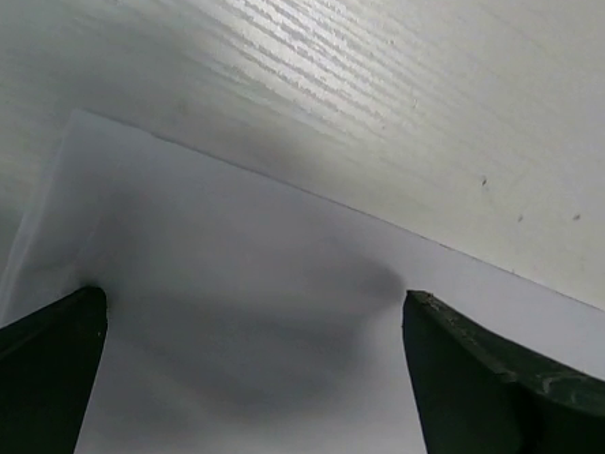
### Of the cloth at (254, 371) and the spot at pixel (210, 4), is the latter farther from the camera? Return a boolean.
False

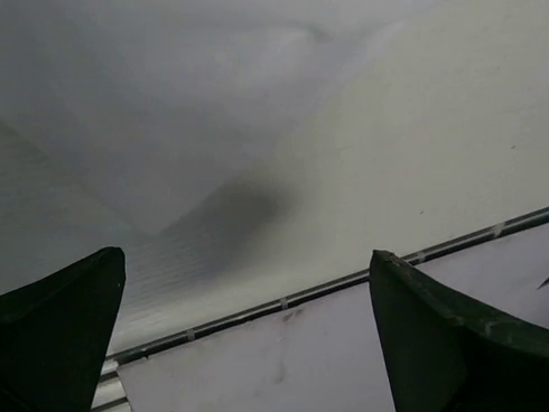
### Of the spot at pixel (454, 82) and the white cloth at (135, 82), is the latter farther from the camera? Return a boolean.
False

